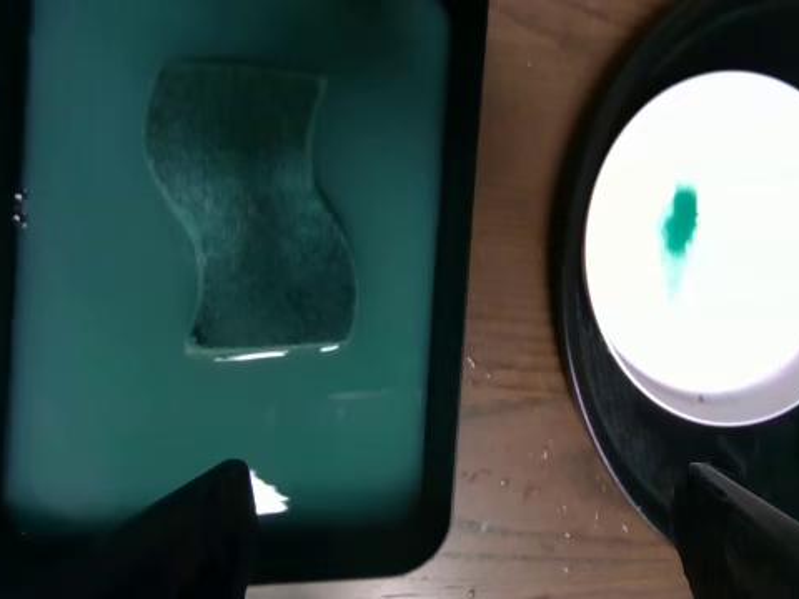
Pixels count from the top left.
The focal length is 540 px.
For the gripper to line itself up with the dark-green tray near (387, 250), does it need to move left or right? Return JSON. Answer: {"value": "left"}
In the photo, is the dark-green tray near (387, 250) right or left of the wavy green sponge? Return JSON. Answer: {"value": "right"}
